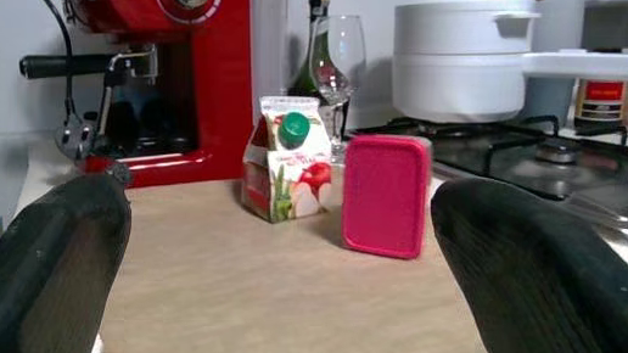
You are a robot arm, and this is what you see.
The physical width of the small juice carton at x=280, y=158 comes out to 3.5 inches.
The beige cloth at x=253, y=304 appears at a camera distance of 12.9 inches.
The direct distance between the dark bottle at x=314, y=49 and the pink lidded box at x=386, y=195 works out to 16.1 inches.
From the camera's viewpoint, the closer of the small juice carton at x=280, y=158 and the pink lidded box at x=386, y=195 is the pink lidded box.
